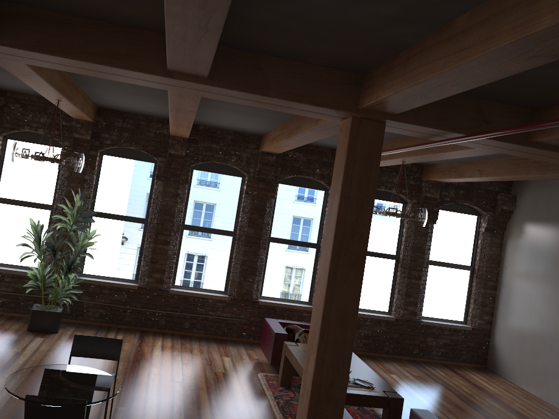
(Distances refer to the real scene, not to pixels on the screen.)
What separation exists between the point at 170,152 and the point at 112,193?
1.20m

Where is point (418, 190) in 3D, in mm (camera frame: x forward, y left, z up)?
(9477, -2428, 345)

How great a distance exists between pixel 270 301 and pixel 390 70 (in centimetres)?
611

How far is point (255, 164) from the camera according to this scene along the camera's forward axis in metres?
8.90

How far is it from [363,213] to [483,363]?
6.89m

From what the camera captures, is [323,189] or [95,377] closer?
[95,377]

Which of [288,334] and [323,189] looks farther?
[323,189]

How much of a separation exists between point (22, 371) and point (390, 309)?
706 cm

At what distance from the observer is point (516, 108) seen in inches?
173

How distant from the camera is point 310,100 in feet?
13.3

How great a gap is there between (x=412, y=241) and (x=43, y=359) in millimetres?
6094

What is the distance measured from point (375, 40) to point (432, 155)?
3.09 m

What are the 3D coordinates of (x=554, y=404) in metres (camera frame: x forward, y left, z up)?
(8.19, -4.04, -2.85)

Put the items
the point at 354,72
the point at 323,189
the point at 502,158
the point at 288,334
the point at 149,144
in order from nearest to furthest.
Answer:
the point at 354,72
the point at 502,158
the point at 288,334
the point at 149,144
the point at 323,189

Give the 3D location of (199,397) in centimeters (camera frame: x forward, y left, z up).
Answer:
(625, 91, -213)

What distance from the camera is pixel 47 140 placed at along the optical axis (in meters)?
8.43

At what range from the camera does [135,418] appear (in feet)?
17.8

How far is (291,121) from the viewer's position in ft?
21.7

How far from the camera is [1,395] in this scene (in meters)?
5.43

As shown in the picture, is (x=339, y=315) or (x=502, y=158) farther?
(x=502, y=158)

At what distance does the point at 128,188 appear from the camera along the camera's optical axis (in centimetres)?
874

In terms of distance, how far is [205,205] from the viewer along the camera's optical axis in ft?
29.5

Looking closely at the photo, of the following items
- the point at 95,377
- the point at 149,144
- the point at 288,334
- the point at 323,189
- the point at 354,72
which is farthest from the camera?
the point at 323,189
